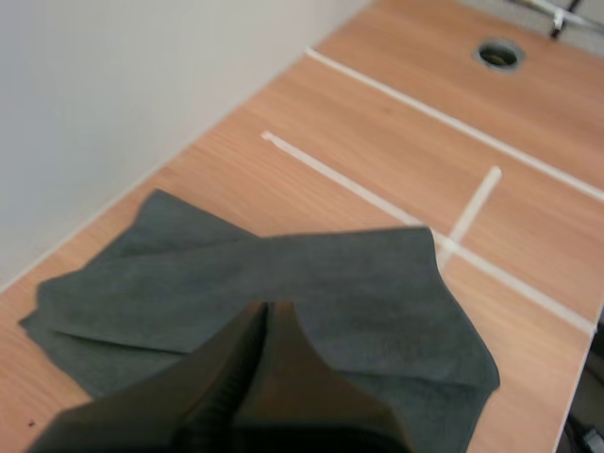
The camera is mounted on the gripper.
| relative depth the spot at pixel (x=387, y=127) wrt the spot at pixel (x=353, y=371) | 0.152 m |
| relative depth the spot at pixel (x=224, y=139) wrt the spot at pixel (x=305, y=232) | 0.061 m |
| relative depth the spot at pixel (x=452, y=90) wrt the spot at pixel (x=524, y=265) | 0.133 m |
| the spot at pixel (x=226, y=41) depth from viewpoint | 0.387 m |
| 3D dist the spot at pixel (x=353, y=371) to the spot at pixel (x=305, y=232) | 0.140 m |
